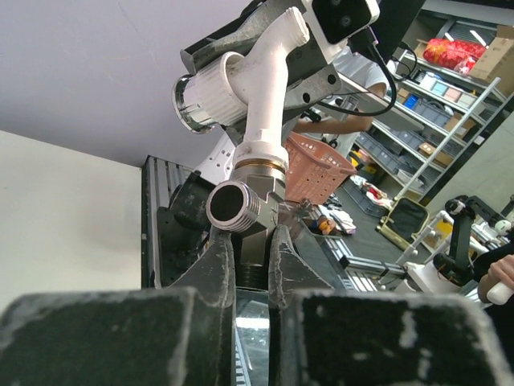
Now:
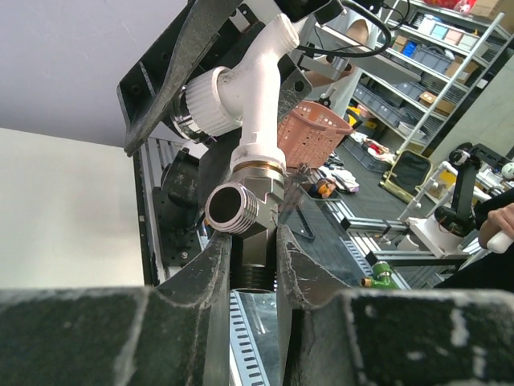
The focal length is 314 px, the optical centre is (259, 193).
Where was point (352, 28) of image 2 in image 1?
[362, 76]
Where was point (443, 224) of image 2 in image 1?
[442, 272]
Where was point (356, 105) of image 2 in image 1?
[357, 150]
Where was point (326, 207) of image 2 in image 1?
[326, 243]
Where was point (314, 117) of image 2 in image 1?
[319, 155]
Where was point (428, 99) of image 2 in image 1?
[427, 150]
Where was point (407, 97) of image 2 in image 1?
[407, 146]
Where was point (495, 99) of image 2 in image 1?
[491, 156]
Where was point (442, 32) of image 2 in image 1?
[442, 89]
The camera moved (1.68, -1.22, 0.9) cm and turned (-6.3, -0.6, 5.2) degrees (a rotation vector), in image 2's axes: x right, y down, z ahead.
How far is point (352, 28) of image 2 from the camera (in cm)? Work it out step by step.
In image 1: (362, 76)
Lens distortion: small
Without the rotation = (362, 76) rotated by (6.3, 0.6, -5.2) degrees = (358, 25)
Shift in x = 358 − 352 = 6 px, too small to triangulate
Estimated depth ≈ 89.4 cm
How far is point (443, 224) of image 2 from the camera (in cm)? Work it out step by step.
In image 1: (442, 272)
Lens distortion: small
Without the rotation = (442, 272) rotated by (6.3, 0.6, -5.2) degrees = (448, 220)
Shift in x = 448 − 443 = 5 px, too small to triangulate
Estimated depth ≈ 91.8 cm
